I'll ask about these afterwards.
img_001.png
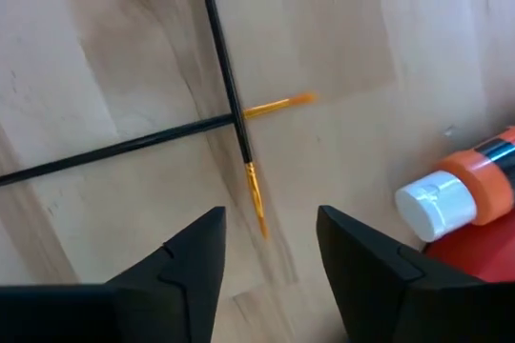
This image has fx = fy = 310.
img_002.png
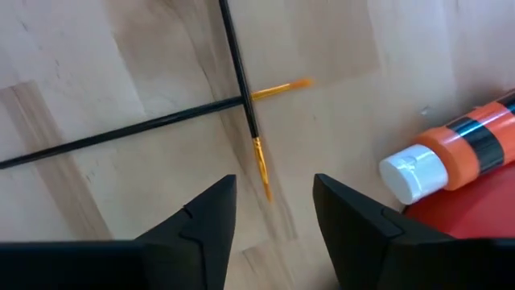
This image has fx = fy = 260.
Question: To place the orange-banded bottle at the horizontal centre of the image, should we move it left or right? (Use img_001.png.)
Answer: Left.

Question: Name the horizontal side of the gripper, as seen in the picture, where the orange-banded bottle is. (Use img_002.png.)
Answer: Right.

